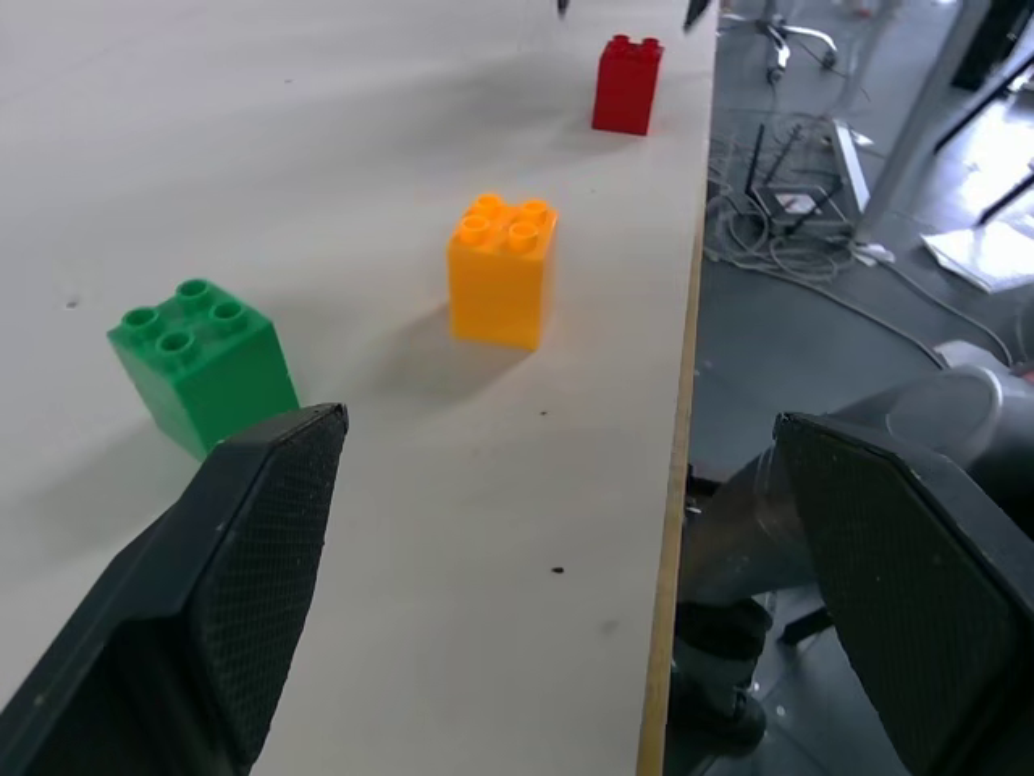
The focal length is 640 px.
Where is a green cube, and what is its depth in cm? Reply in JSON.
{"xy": [202, 361], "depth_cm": 16.5}
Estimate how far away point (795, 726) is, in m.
0.856
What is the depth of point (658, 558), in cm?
15.7
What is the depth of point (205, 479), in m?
0.071
